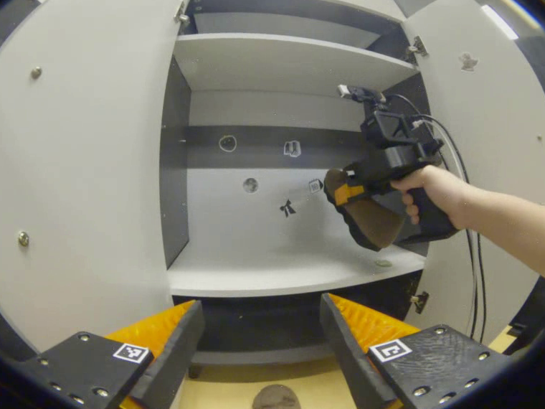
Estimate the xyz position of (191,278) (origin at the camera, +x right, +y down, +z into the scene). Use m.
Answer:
(-0.124, 0.132, 0.324)

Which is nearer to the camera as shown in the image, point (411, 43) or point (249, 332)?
point (411, 43)

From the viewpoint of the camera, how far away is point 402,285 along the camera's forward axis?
41.0 cm

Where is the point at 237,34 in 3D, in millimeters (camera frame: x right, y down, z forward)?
(-46, -283, 247)

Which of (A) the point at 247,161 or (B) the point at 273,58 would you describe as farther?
(A) the point at 247,161

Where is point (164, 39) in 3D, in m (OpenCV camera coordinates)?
(-0.144, -0.254, 0.208)

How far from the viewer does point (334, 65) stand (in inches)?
12.97

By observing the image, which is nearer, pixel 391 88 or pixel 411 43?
pixel 411 43

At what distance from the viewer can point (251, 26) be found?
348 mm

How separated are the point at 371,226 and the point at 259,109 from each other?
1.254 feet

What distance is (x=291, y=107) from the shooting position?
0.50 meters

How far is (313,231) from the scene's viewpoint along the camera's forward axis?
0.54m

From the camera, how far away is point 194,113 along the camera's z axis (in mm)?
478

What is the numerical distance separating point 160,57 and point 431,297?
0.61 meters

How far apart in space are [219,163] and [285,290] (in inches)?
13.55

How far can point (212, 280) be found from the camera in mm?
321

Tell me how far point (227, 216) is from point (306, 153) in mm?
246

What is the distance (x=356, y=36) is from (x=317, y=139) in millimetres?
307

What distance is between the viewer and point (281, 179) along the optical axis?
51.8 centimetres

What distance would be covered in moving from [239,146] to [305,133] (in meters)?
0.16

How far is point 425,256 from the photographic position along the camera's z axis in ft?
1.17
